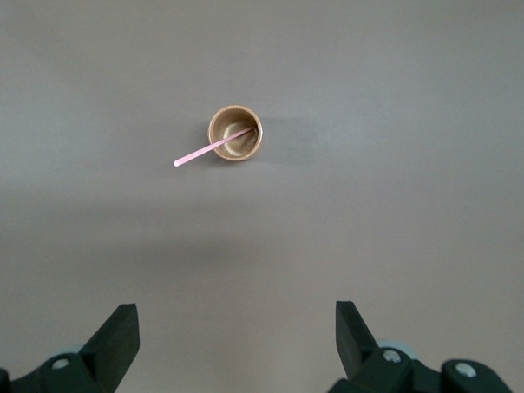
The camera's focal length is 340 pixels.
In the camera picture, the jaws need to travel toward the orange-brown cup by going up.
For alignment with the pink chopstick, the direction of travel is left.
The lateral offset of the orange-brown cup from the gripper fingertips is 3.1 centimeters to the left.
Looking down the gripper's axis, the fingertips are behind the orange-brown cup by 40.8 centimeters.
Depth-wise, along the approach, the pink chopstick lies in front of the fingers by 32.3 centimeters.
